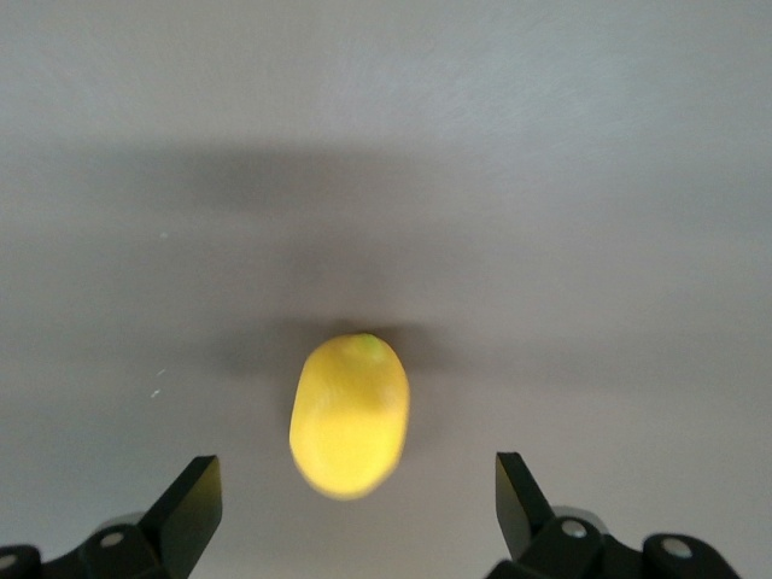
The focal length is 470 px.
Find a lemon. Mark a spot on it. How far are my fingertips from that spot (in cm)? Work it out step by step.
Where the fingertips would meet: at (358, 461), depth: about 16.4 cm
Lemon: at (350, 414), depth: about 21.9 cm
Forward = object depth - fingertip depth = 21.9 - 16.4 = 5.5 cm
Right of the fingertips: about -0.7 cm
Down from the fingertips: about -0.2 cm
Total distance = sqrt(forward^2 + right^2 + down^2) = sqrt(5.5^2 + (-0.7)^2 + (-0.2)^2) = 5.5 cm
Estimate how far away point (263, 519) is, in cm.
31.6
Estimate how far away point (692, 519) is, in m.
0.304
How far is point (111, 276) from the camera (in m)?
0.266
